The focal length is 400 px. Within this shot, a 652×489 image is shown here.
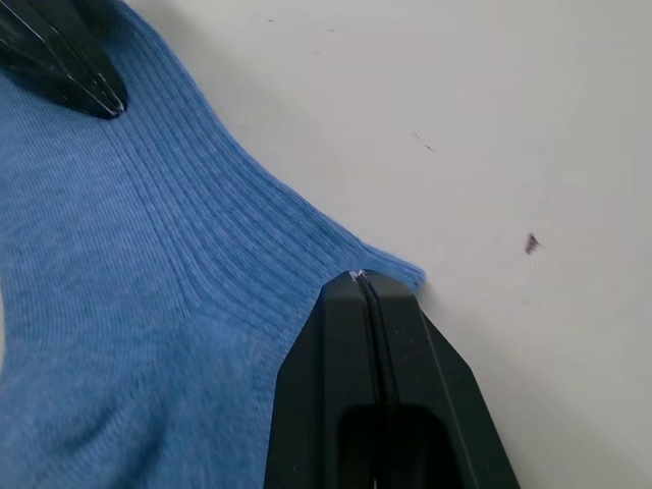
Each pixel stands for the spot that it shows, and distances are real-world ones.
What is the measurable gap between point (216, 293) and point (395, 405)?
0.061 meters

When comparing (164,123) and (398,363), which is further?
(164,123)

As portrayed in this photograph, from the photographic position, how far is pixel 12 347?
103 mm

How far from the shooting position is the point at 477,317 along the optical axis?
9.8 cm

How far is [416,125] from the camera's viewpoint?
132mm

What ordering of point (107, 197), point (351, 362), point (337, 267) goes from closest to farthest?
1. point (351, 362)
2. point (337, 267)
3. point (107, 197)

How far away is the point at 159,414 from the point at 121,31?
0.147m

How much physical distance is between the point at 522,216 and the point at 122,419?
4.45 inches

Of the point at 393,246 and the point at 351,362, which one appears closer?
the point at 351,362

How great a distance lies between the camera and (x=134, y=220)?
12.0 cm

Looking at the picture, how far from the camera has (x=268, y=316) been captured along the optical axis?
9.8cm

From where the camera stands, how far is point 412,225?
110 mm

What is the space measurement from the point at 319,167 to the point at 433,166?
35 millimetres

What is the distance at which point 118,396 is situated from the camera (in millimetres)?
88

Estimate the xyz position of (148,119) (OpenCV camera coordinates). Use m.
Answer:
(-0.064, -0.044, 0.142)

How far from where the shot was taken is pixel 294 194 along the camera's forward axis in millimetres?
114

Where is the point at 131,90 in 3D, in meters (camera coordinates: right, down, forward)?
(-0.074, -0.058, 0.150)

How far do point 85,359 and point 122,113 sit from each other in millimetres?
93

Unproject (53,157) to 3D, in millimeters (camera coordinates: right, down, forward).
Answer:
(-95, -30, 137)

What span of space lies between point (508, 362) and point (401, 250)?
0.121ft

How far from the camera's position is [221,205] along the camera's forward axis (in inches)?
4.63

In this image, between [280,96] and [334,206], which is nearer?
[334,206]

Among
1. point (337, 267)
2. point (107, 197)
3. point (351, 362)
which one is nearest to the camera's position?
point (351, 362)
